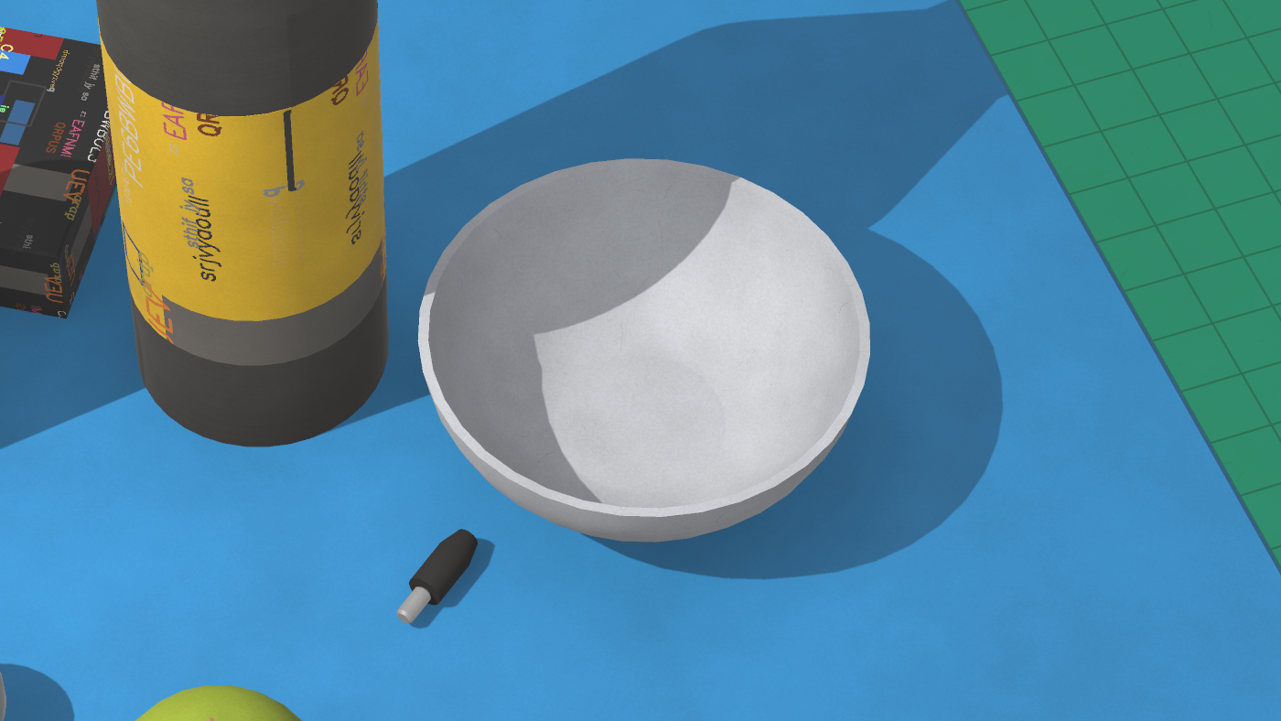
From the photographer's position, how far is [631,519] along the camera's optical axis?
3.738 feet

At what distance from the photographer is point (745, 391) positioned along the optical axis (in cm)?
121.9

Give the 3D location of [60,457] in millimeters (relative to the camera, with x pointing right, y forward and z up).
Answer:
(-171, 1204, -29)

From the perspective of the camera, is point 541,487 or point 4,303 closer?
point 541,487

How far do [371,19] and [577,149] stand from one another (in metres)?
0.19

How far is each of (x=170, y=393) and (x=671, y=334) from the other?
5.98 inches

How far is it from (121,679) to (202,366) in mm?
94

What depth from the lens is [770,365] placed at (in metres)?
1.22

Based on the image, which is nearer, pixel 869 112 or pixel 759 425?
pixel 759 425

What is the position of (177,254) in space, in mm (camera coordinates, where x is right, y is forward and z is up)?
(-130, 1143, 30)

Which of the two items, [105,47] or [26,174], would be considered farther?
[26,174]

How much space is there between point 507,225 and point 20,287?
5.87 inches

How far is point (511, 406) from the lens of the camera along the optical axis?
1.21 m

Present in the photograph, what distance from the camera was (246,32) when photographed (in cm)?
106.3

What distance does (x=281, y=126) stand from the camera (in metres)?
1.10

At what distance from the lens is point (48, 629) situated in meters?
1.17

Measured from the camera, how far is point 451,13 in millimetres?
1315

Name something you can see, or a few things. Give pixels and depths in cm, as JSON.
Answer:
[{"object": "plug", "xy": [438, 574], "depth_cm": 117.0}]
